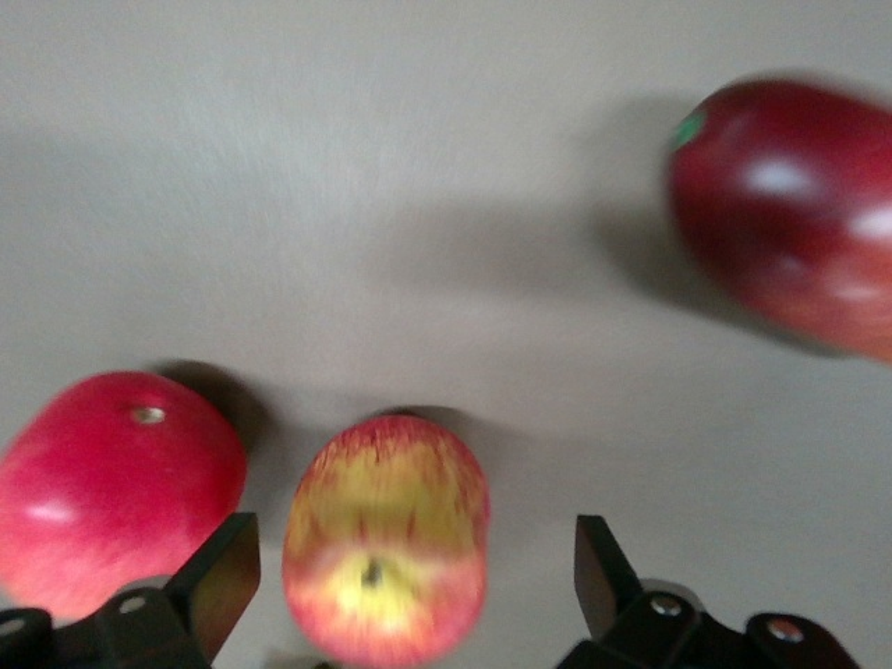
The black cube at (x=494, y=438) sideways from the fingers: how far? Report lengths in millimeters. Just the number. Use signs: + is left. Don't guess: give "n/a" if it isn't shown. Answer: n/a
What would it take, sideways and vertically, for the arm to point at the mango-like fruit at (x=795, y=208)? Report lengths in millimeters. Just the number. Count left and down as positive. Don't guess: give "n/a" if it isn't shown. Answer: (-97, -98)
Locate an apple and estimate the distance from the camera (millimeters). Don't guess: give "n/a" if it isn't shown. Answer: (x=386, y=535), 152mm
